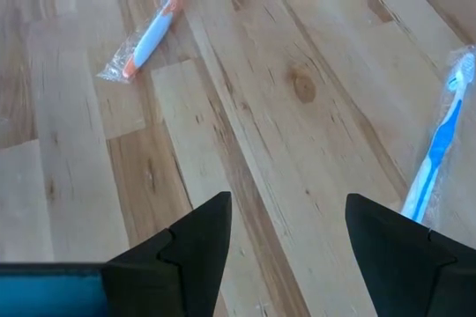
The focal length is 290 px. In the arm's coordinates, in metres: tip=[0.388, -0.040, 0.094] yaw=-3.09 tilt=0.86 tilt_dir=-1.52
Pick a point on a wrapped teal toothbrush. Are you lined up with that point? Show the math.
Wrapped teal toothbrush: at (436, 154)
Going straight down, the gripper lands at: (281, 253)
Error right in the image ≈ 0.109 m
Error up in the image ≈ 0.062 m
Image right, in the arm's axes = (cos(yaw), sin(yaw)) = (cos(-3.09), sin(-3.09)) = (-0.999, -0.052)
Image up, in the arm's axes = (-sin(yaw), cos(yaw)) = (0.052, -0.999)
Move = error right * image right + error up * image up = 0.109 * (-0.999, -0.052) + 0.062 * (0.052, -0.999) = (-0.106, -0.068) m
Goal = tip + move = (0.388, -0.040) + (-0.106, -0.068) = (0.282, -0.108) m
Distance to move = sqrt((-0.106)^2 + (-0.068)^2) = 0.126 m
Lined up (within 0.02 m)? 0.126 >= 0.02, so no
